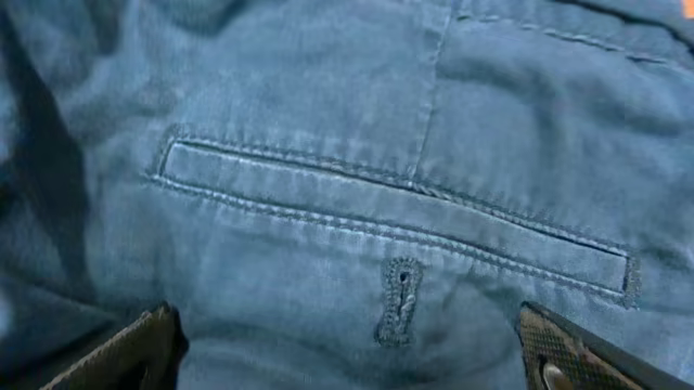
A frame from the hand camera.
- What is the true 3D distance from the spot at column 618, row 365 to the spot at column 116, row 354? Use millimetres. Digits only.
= 98
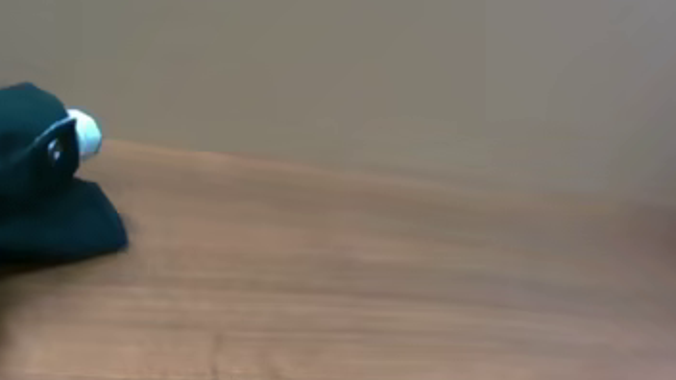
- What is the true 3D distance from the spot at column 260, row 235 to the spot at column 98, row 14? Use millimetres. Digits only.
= 242
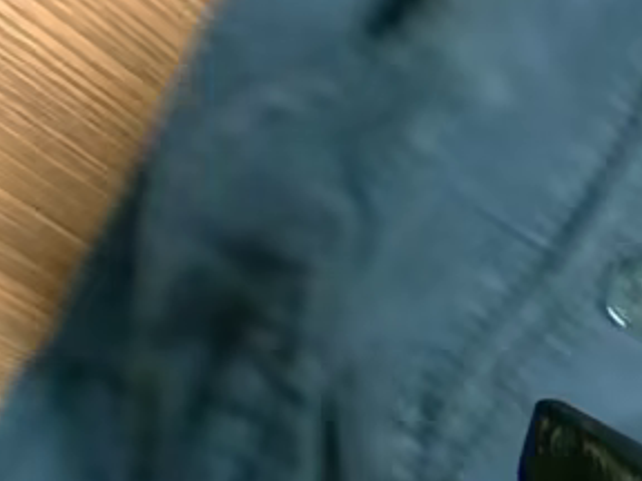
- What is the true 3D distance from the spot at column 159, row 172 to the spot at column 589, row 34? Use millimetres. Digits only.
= 102
